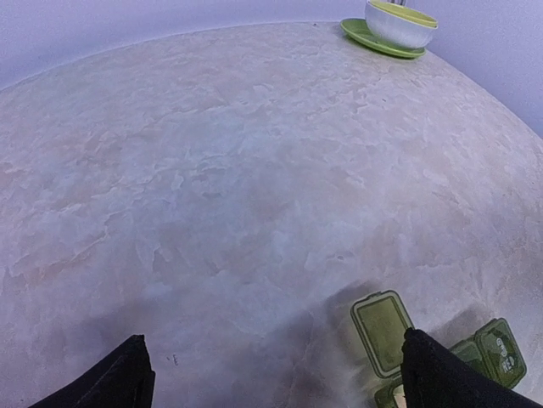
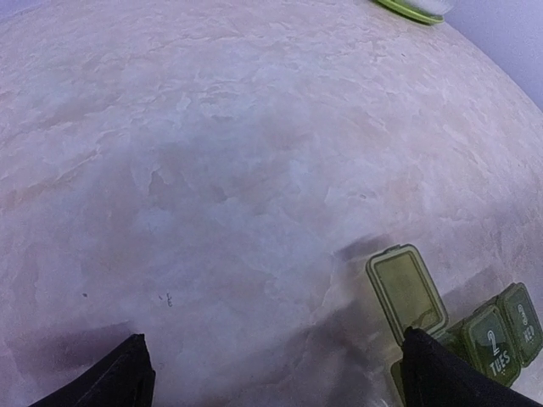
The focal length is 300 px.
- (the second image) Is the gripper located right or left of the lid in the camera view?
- Left.
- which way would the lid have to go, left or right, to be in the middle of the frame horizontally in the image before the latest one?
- Left.
